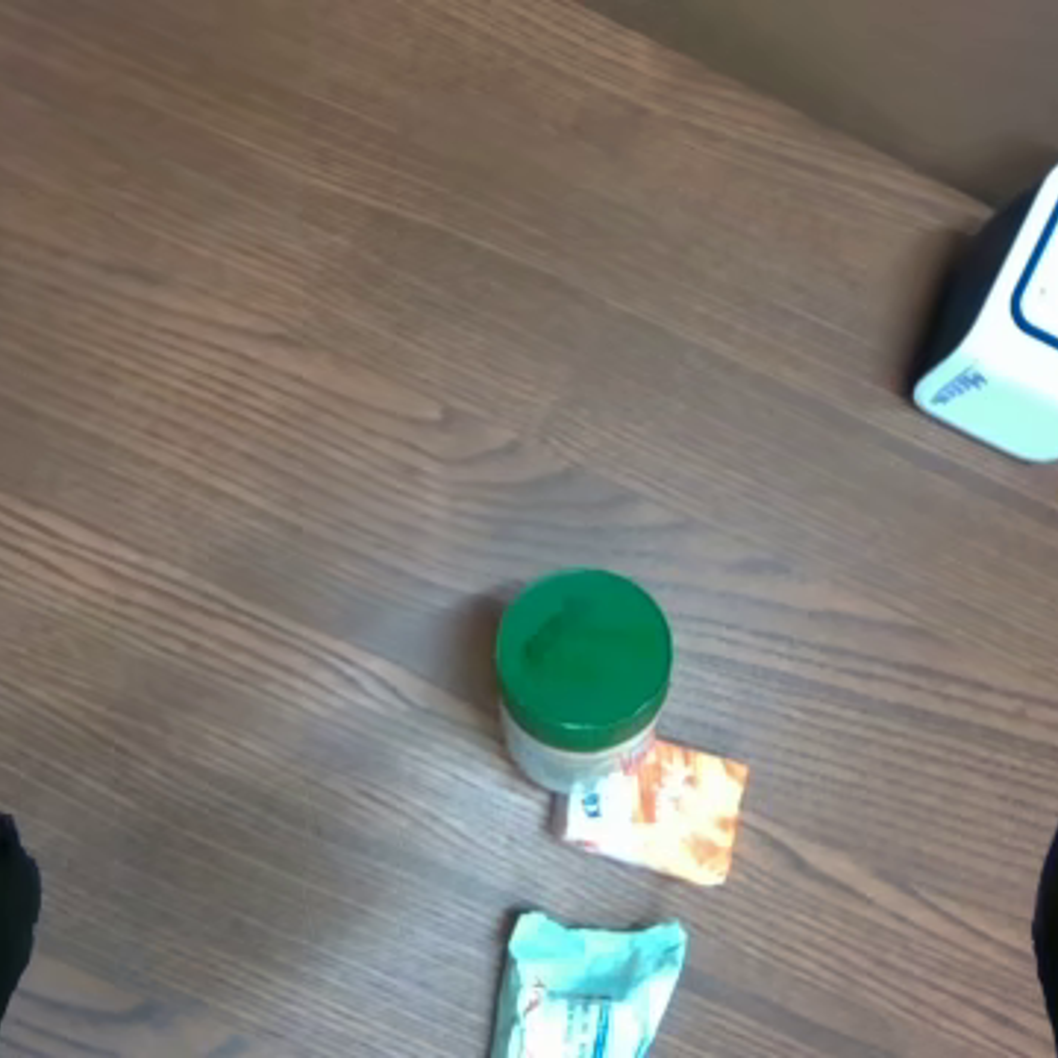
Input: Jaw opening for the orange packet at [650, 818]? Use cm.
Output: 6.9 centimeters
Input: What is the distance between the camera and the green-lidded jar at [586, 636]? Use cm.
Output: 35.5 centimeters
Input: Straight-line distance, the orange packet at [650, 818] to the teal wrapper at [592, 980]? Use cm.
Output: 6.9 centimeters
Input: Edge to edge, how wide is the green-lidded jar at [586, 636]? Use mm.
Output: 61 millimeters
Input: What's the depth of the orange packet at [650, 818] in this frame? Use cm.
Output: 40.4 centimeters
